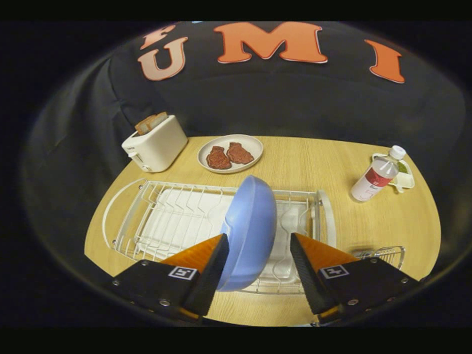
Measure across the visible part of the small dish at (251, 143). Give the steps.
Physical size ~ 19.1 cm
Edge pixels: (197, 160), (263, 147)
Size in the image = sqrt((263 - 197)**2 + (160 - 147)**2) = 67 px
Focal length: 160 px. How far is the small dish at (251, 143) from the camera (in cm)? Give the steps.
Depth = focal length * physical size / size in the image = 160 * 19.1 / 67 = 45.6 cm
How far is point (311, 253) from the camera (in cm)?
9.9
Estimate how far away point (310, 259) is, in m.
0.091
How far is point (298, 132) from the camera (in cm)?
52.0
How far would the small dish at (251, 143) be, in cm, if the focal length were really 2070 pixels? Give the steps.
Depth = focal length * physical size / size in the image = 2070 * 19.1 / 67 = 590.1 cm
